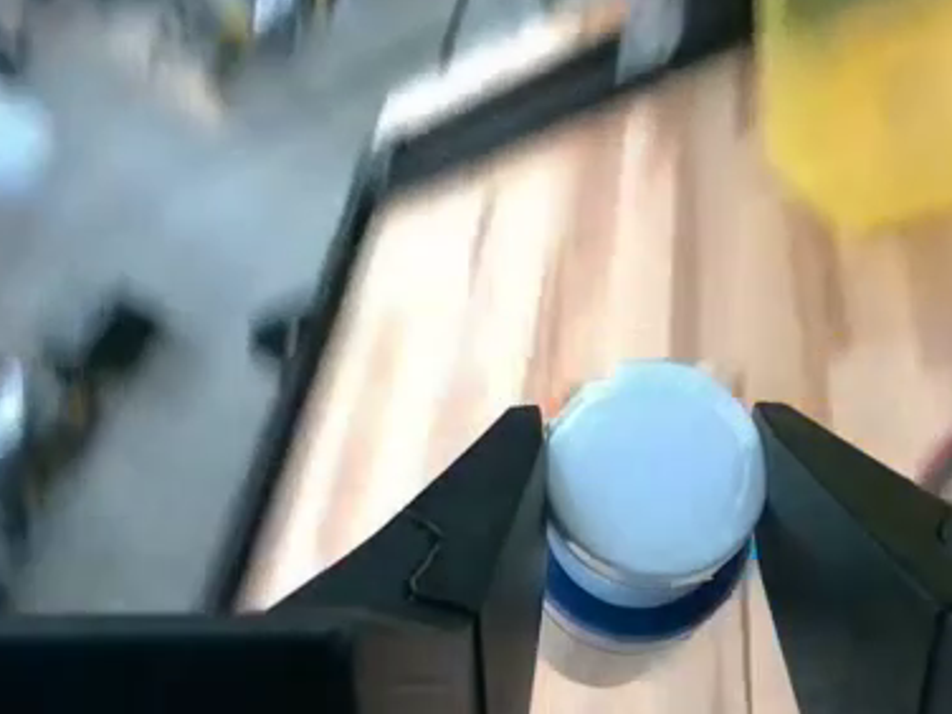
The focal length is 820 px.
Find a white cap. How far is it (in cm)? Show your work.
Position in the image: (657, 464)
Opposite edges: (655, 363), (655, 583)
Apparent size = 583 - 363 = 220 px
Physical size ≈ 2.5 cm
Depth = focal length * physical size / apparent size = 820 * 2.5 / 220 = 9.3 cm
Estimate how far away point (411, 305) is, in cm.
64.0
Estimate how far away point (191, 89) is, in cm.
470.1
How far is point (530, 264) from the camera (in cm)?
58.5
